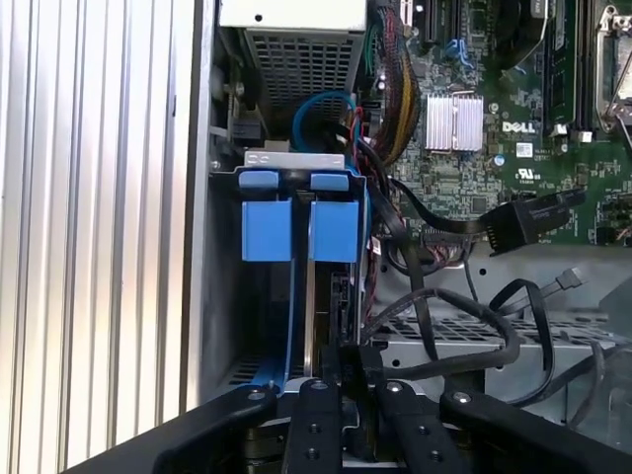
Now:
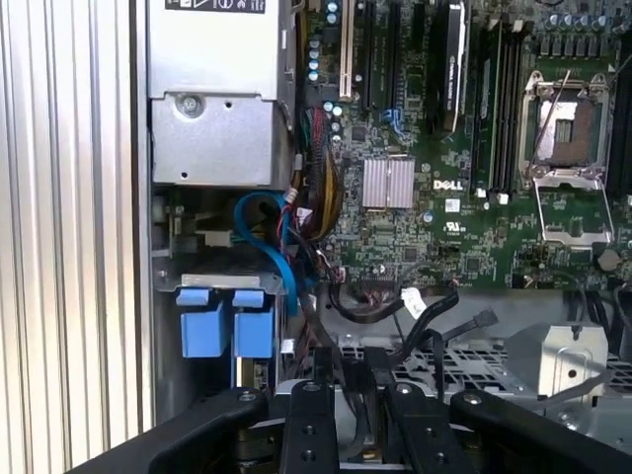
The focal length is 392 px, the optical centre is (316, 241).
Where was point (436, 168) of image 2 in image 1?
[505, 108]
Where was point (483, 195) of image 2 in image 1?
[563, 131]
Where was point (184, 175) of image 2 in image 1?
[258, 18]
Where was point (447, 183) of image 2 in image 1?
[517, 125]
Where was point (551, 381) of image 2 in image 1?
out of view
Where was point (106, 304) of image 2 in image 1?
[123, 269]
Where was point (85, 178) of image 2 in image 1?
[110, 125]
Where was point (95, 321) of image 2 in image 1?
[109, 289]
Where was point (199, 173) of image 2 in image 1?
[277, 17]
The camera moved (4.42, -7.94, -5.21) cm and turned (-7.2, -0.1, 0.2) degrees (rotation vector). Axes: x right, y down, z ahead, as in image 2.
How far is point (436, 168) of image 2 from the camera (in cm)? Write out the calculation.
Match in image 1: (505, 108)
Lens distortion: small
With the camera's turn undone = (505, 108) rotated by (7.2, 0.1, -0.2) degrees = (515, 49)
Parallax in y = 49 − 168 = -119 px
Pixels from centre = 49 − 241 = -192 px
Depth = (focal length × move down − pixels from centre × move ahead) ÷ parallax = (392 × (-7.94) − (-192) × (-5.21)) ÷ (-119) = (-3112.48 − 1000.32) ÷ (-119) = -4112.8 ÷ (-119) = 34.6 cm
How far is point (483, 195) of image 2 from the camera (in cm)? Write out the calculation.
Match in image 1: (563, 131)
Lens distortion: small
With the camera's turn undone = (563, 131) rotated by (7.2, 0.1, -0.2) degrees = (575, 75)
Parallax in y = 75 − 195 = -120 px
Pixels from centre = 75 − 241 = -166 px
Depth = (focal length × move down − pixels from centre × move ahead) ÷ parallax = (392 × (-7.94) − (-166) × (-5.21)) ÷ (-120) = (-3112.48 − 864.86) ÷ (-120) = -3977.34 ÷ (-120) = 33.1 cm
